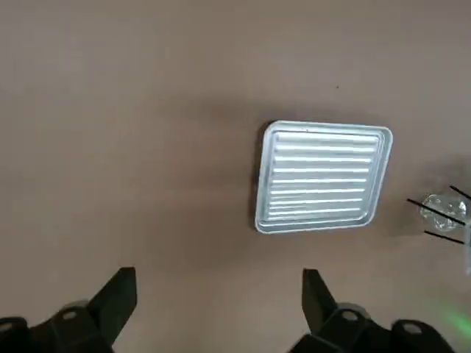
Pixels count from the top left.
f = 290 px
How far forward is the ribbed silver tray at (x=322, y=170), measured from the fingertips along where the gripper points (m)? Round it. Digits only.
=> 0.37
Do I correct left or right to get aligned with the ribbed silver tray?
=> right
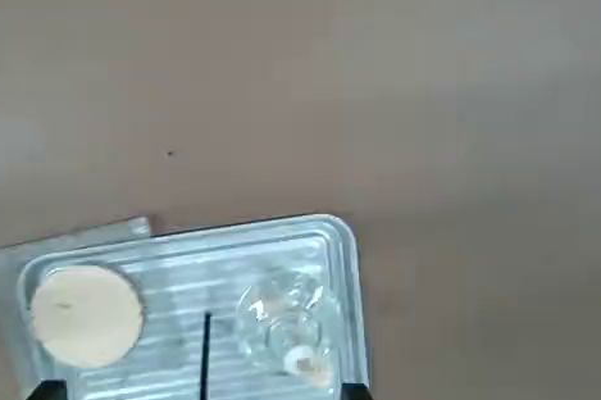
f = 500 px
How far forward is the ribbed silver tray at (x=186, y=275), measured from the fingertips along where the gripper points (m)? Round it. Digits only.
=> 0.23
Do I correct left or right to get aligned with the ribbed silver tray?
=> left
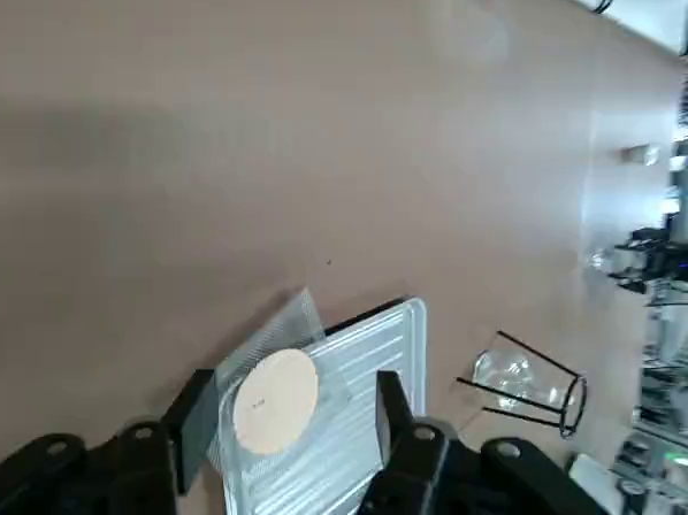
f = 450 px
How far forward is the ribbed silver tray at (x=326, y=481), measured from the fingertips along where the gripper points (m)? Round it. Digits only.
=> 0.24
